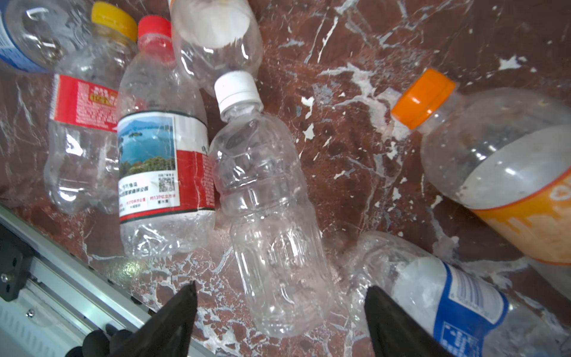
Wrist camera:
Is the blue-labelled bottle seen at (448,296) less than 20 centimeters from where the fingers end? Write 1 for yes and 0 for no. 1
